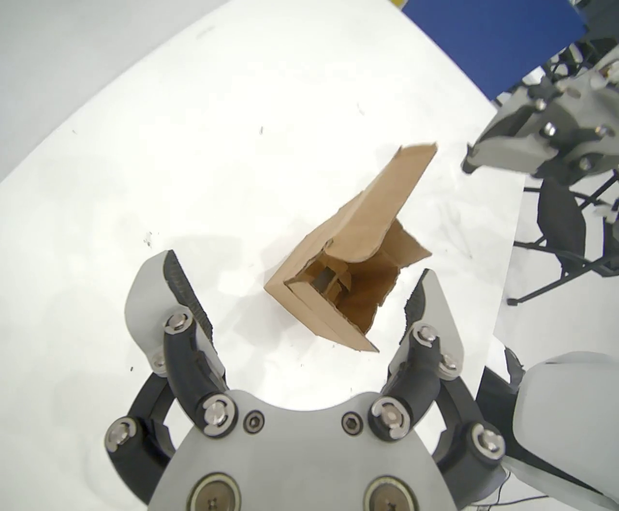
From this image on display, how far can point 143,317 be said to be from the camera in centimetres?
7.4

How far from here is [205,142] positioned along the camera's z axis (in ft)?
0.808

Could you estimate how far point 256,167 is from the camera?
26.2 cm

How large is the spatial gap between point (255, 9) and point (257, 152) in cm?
22.6

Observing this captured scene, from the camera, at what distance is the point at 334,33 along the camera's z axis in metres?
0.340

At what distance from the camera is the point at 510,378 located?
805 mm

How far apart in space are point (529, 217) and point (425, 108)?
6.650ft

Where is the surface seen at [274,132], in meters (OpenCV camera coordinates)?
(-0.033, -0.156, 0.278)

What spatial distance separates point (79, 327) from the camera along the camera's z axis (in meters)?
0.184

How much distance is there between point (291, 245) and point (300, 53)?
0.278 meters

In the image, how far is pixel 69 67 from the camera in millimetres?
207

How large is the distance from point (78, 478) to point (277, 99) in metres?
0.430

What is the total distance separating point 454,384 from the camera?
0.250ft

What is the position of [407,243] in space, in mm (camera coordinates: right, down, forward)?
(87, -15, 187)

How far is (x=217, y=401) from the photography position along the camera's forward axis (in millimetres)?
61

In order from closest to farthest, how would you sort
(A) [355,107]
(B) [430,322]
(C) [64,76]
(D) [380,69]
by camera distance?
(B) [430,322], (C) [64,76], (A) [355,107], (D) [380,69]

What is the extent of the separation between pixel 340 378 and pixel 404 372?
204 millimetres

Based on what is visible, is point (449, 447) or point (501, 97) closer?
point (449, 447)

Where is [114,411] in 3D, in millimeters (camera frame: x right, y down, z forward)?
(-157, 125, 182)

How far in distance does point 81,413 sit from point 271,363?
16.3 centimetres

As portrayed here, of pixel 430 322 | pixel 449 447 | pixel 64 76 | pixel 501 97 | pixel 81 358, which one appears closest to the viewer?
pixel 449 447

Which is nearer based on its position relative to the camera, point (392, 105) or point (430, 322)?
point (430, 322)
